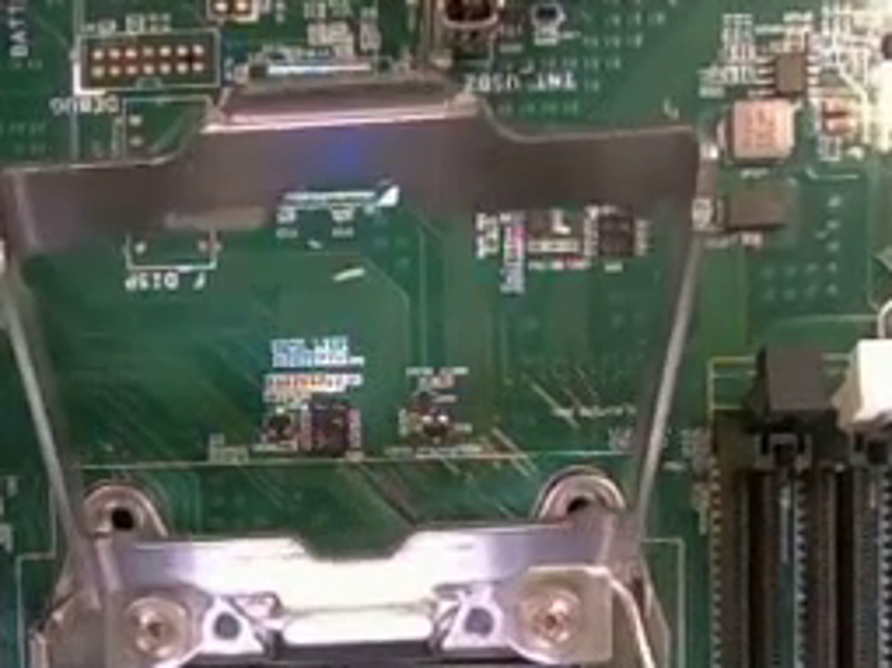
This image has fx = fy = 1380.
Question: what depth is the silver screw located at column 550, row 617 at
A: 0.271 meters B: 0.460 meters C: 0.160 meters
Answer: C

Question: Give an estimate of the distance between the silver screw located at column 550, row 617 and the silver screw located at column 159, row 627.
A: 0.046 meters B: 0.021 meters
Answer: A

